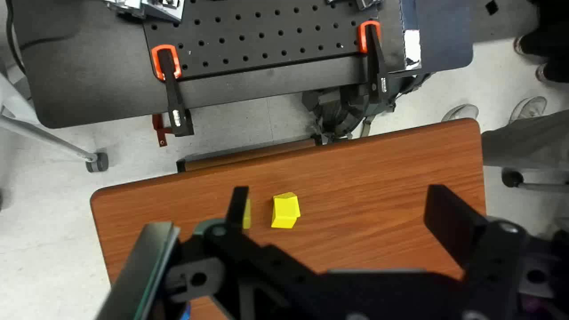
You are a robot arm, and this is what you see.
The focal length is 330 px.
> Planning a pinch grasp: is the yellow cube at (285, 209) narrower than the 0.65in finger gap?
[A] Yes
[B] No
[B] No
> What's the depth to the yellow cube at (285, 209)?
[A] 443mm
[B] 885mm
[A] 443mm
